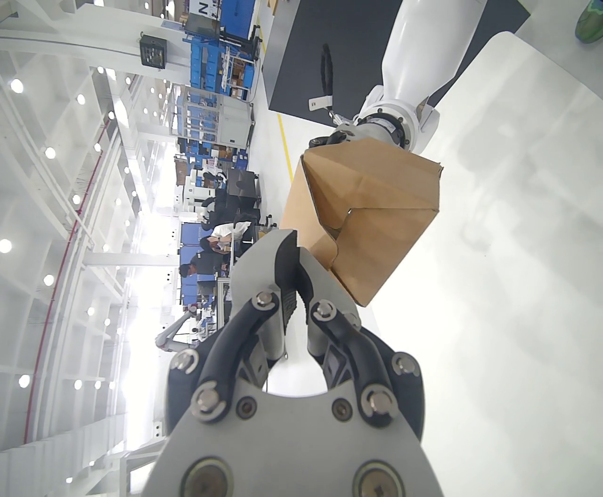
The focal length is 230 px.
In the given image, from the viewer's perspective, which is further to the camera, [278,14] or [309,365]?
[309,365]

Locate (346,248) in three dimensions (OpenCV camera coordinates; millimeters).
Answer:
(34, -2, 144)

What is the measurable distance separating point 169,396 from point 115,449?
304.22 inches

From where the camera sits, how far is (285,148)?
3387mm

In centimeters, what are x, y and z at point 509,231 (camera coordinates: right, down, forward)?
(36.6, -3.4, 36.5)

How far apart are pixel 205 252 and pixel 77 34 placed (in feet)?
18.757

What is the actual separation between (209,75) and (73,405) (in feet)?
26.168

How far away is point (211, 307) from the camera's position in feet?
11.763

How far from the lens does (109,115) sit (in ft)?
19.047

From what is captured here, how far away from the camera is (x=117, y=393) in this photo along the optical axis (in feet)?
16.829

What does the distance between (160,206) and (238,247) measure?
4.852 m

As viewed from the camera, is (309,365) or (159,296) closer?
(309,365)

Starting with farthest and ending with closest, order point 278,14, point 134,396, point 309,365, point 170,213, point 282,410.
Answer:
1. point 170,213
2. point 134,396
3. point 309,365
4. point 278,14
5. point 282,410

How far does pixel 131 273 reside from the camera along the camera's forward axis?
611.4 centimetres

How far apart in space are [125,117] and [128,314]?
5.352m

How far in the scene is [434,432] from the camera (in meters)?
0.472

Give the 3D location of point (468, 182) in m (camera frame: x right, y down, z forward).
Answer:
(0.342, -0.136, 0.428)

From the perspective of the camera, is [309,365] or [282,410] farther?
[309,365]

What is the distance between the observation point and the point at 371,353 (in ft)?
0.232

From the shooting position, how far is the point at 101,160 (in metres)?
5.722

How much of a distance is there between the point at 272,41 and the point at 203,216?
371.1 cm

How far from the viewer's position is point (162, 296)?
6119 millimetres

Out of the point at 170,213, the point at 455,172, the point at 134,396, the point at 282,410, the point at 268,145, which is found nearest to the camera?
the point at 282,410
